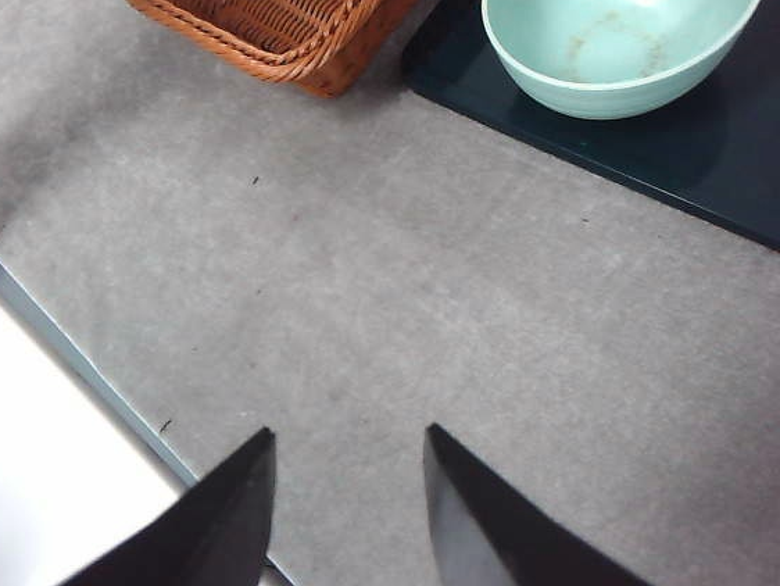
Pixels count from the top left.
When the teal-green bowl at (603,42) is dragged toward the photo's centre, which side of it trails, right or left?
=> Right.
Which way should the basket at (267,35) slide to get closer to the centre of the photo, right or left?
=> Right.
If the teal-green bowl at (603,42) gets towed away from the middle of the image, which side goes last, left or right?
=> Left.
